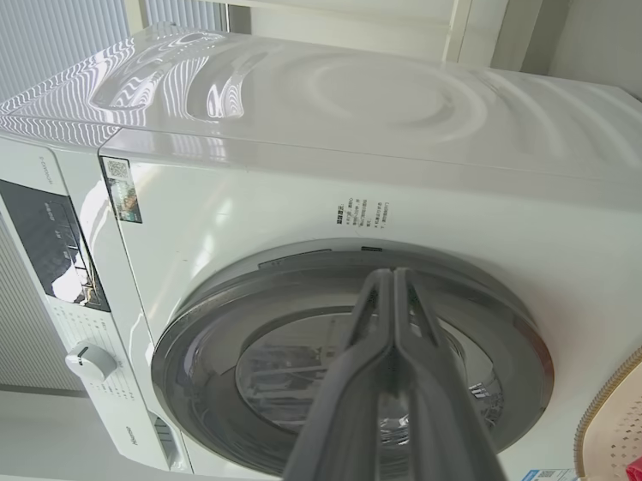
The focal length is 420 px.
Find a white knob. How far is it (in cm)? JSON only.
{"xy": [89, 361], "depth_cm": 52.7}
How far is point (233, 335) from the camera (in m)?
0.477
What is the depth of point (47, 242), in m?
0.424
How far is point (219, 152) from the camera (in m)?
0.385
